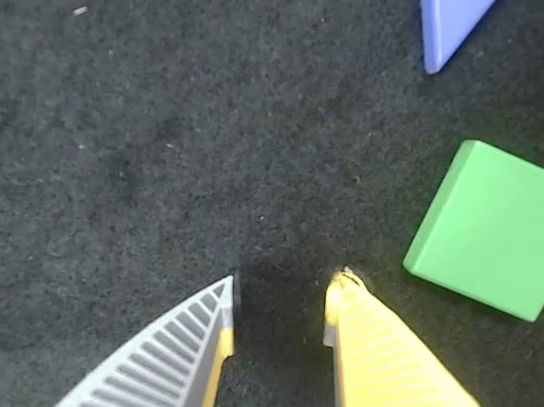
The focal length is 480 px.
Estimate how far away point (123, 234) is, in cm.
14.0
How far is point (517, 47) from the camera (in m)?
0.125
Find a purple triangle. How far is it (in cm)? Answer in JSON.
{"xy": [459, 7], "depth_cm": 11.9}
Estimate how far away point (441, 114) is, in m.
0.129
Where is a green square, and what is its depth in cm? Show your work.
Location: (502, 230)
Endpoints: (472, 298), (534, 164)
Size in the image = sqrt((534 - 472)**2 + (298 - 164)**2) = 148 px
Actual size ~ 3.9 cm
Depth = focal length * actual size / size in the image = 480 * 3.9 / 148 = 12.6 cm
